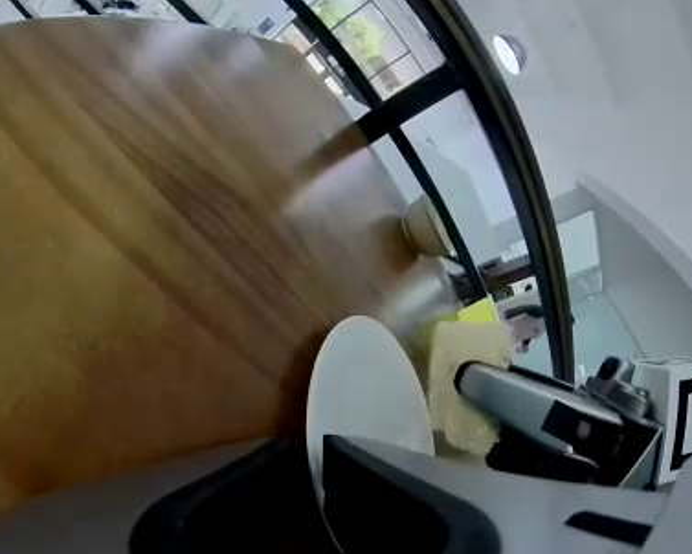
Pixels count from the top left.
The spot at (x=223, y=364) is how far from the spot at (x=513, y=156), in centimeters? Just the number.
66.1
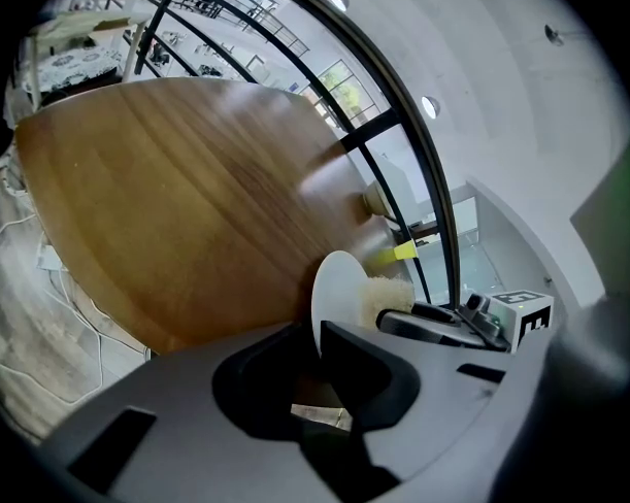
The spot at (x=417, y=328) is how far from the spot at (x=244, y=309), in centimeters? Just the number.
13.8
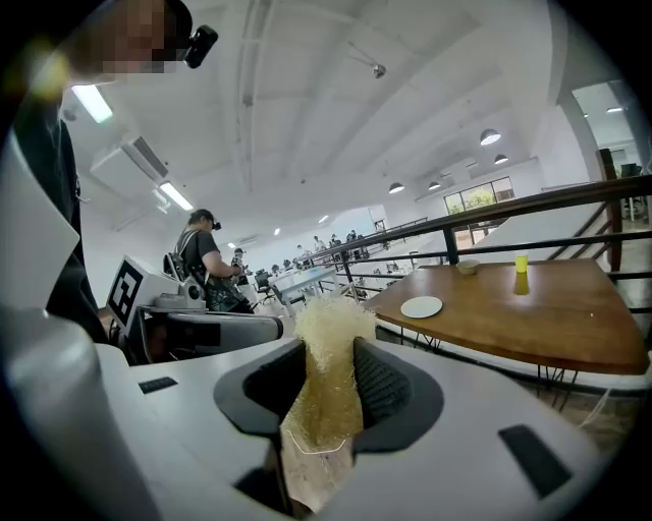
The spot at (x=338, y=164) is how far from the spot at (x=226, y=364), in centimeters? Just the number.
500.2
